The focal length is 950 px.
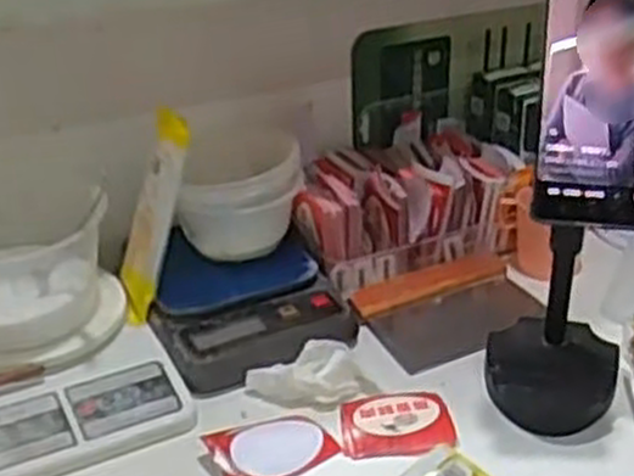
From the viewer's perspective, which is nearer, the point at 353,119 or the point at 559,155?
the point at 559,155

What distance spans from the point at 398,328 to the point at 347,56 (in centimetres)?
24.3

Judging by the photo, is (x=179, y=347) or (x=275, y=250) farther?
(x=275, y=250)

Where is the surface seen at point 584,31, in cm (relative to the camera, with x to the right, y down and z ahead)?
(15.9, -12.3, 56.0)

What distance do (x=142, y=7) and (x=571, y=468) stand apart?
0.438 m

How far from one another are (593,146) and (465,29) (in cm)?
37.8

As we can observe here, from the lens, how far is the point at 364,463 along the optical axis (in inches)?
25.71

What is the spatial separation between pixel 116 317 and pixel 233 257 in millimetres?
107

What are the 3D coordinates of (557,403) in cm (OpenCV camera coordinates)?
(17.4, 12.0, 66.9)

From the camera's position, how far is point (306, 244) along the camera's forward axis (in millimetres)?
822

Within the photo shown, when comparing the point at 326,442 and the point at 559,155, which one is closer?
the point at 559,155

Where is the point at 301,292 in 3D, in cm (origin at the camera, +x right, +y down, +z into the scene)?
(-1.1, 4.5, 79.3)

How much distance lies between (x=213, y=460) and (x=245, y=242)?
21.6cm

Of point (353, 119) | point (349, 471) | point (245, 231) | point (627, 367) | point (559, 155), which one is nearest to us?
point (559, 155)

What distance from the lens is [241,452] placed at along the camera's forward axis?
0.657 m

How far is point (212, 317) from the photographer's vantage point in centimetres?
76.5

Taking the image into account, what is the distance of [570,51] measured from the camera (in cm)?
55.9

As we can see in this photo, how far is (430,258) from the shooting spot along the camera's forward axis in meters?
0.846

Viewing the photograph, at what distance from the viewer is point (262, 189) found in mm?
800

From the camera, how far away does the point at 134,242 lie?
30.50 inches

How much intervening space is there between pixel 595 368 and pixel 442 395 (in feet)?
0.393

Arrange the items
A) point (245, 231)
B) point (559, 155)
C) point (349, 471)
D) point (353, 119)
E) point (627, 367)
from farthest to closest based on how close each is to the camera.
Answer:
point (353, 119) > point (245, 231) > point (627, 367) > point (349, 471) > point (559, 155)

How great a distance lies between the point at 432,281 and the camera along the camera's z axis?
2.709 ft
